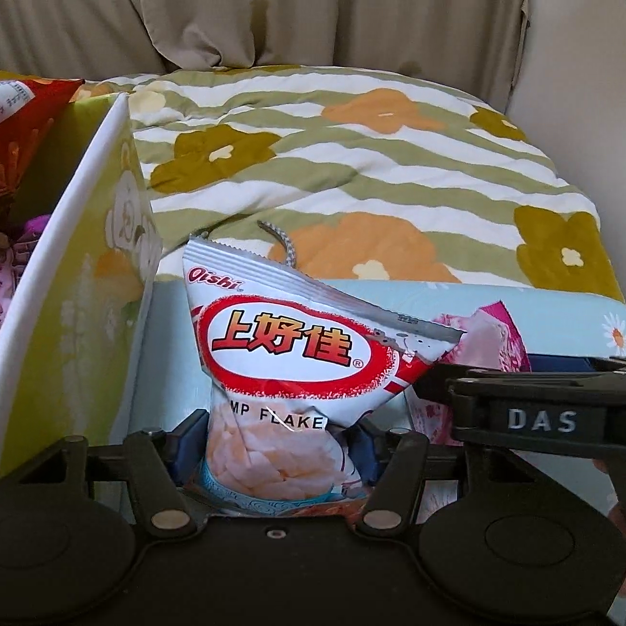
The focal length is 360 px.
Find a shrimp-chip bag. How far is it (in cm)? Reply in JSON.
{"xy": [300, 357], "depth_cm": 11.8}
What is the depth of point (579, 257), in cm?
46.6
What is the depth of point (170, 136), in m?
0.656
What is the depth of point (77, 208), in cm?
10.3
